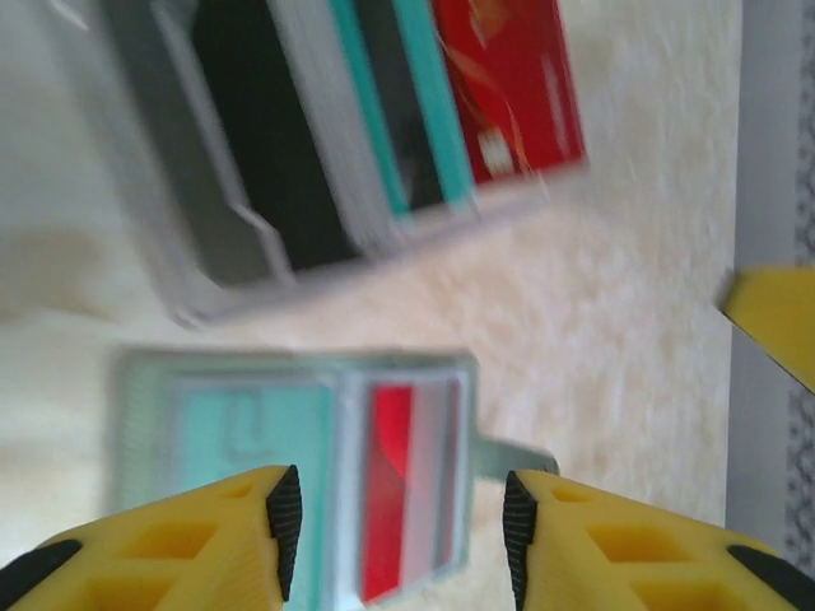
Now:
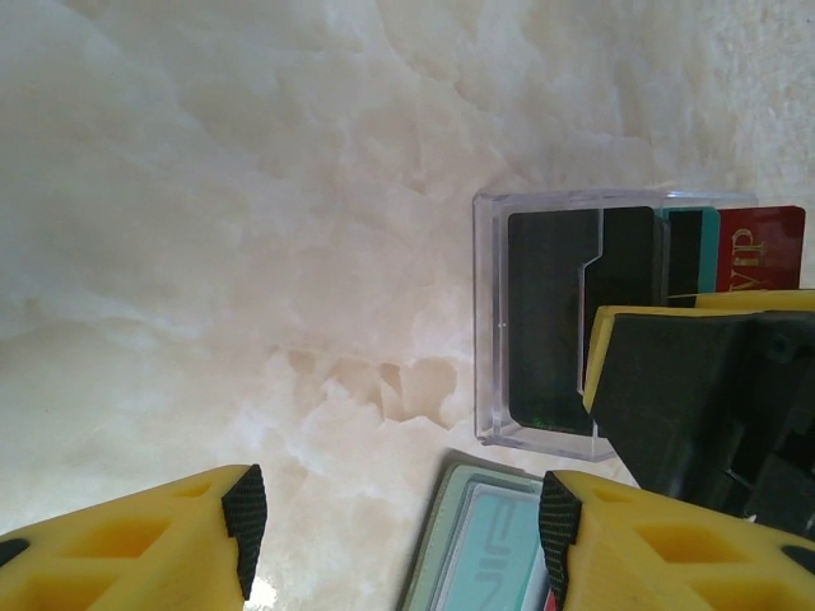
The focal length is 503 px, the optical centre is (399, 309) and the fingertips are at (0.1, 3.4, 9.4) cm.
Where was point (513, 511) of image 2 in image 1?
[261, 402]
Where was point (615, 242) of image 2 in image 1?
out of view
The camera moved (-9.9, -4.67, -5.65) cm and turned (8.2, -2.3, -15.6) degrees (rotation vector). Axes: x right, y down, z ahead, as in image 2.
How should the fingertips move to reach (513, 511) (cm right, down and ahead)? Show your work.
Match in image 1: (261, 402)
Lens distortion: small
Without the rotation = (261, 402) rotated by (-8.2, 2.3, 15.6) degrees = (248, 437)
Parallax in x = 248 − 513 = -265 px
Pixels from centre = 248 − 399 = -151 px
Depth = (focal length × move right − pixels from centre × move ahead) ÷ parallax = (503 × (-9.9) − (-151) × (-5.65)) ÷ (-265) = (-4979.7 − 853.15) ÷ (-265) = -5832.85 ÷ (-265) = 22.0 cm
Right of the camera = (x − centre x) × depth ÷ focal length = (513 − 399) × 22.0 ÷ 503 = 5.0 cm
Down from the camera = (y − centre y) × depth ÷ focal length = (511 − 309) × 22.0 ÷ 503 = 8.8 cm
From the fingertips = (right, down, depth) − fingertips = (5.0, 8.8, 22.0) − (0.1, 3.4, 9.4) = (4.9, 5.4, 12.6) cm
Is that point where the fingertips would close? no
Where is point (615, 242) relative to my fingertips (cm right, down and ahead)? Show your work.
Match in image 1: out of view, so can't triangulate
Depth by eye ≈ 18.0 cm
Right of the camera = (x − centre x) × depth ÷ focal length = (615 − 399) × 18.0 ÷ 503 = 7.7 cm
Down from the camera = (y − centre y) × depth ÷ focal length = (242 − 309) × 18.0 ÷ 503 = -2.4 cm
From the fingertips = (right, down, depth) − fingertips = (7.7, -2.4, 18.0) − (0.1, 3.4, 9.4) = (7.6, -5.8, 8.6) cm
Is that point where the fingertips would close? no
